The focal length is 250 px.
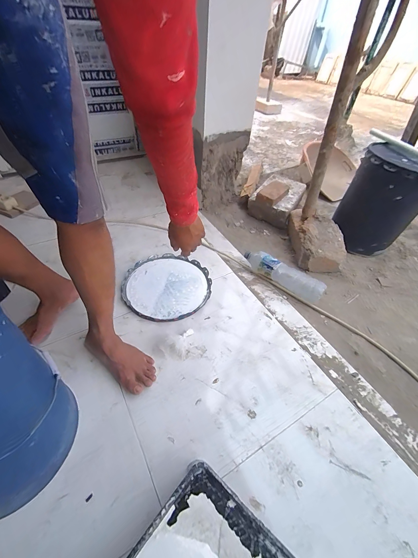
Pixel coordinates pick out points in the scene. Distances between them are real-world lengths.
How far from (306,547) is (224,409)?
0.27 metres

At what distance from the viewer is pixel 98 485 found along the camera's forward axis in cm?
49.6

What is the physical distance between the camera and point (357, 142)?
2237 mm

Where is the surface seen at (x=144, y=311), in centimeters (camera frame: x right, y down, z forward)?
(-20.4, 10.3, 77.8)

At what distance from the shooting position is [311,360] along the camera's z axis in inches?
28.10

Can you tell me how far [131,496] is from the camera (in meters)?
0.49

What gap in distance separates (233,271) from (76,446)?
70.4cm

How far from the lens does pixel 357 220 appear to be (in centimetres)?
105.3

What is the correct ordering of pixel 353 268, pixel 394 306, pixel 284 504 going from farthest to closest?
1. pixel 353 268
2. pixel 394 306
3. pixel 284 504

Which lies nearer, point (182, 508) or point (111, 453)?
point (182, 508)

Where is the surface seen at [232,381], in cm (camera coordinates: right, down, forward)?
(6.3, 27.3, 65.7)

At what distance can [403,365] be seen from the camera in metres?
0.72

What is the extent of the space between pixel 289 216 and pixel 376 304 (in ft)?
1.66

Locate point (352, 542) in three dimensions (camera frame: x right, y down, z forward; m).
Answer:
(0.269, 0.492, 0.459)

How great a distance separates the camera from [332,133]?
0.81 m

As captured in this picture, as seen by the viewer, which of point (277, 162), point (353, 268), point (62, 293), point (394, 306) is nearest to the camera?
point (62, 293)

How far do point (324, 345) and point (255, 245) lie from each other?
51.3 cm

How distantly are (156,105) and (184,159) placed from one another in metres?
0.09

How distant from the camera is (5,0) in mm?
292

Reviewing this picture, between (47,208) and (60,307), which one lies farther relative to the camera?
(60,307)

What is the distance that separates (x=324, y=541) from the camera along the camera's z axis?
1.501 ft

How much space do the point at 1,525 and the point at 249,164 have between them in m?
1.89

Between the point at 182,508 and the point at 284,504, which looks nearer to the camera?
the point at 182,508
